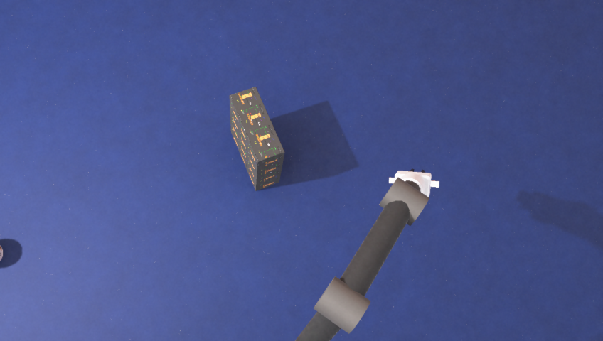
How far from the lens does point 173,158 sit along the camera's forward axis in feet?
4.812

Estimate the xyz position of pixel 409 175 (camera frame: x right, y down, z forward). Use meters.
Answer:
(0.192, 0.008, 1.077)

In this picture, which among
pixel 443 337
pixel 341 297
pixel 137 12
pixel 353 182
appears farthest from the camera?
pixel 137 12

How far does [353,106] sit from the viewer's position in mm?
1559

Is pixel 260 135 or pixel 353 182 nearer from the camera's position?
pixel 260 135

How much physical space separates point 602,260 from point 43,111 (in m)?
1.410

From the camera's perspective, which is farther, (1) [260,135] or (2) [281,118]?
(2) [281,118]

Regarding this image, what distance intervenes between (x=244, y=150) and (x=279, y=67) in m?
0.297

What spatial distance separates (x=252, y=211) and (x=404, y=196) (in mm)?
560

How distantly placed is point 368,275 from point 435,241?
24.62 inches

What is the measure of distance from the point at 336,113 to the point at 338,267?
395mm

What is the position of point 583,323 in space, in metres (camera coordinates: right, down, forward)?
(0.661, 0.359, 1.423)

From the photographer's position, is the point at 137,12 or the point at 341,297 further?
the point at 137,12

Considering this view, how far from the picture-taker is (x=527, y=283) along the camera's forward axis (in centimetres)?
144.4

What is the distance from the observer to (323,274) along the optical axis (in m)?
1.406

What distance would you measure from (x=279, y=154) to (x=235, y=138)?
9.07 inches

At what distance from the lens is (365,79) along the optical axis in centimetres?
158.8

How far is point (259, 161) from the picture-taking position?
1271mm

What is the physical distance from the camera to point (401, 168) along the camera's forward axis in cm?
151.3

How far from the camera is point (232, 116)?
138.8cm

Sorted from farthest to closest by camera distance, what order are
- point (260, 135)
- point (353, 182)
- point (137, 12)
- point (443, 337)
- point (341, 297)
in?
1. point (137, 12)
2. point (353, 182)
3. point (443, 337)
4. point (260, 135)
5. point (341, 297)

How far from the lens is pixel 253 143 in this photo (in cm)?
128.0

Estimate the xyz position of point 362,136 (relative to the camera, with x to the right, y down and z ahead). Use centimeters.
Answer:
(15.4, -8.7, 153.3)
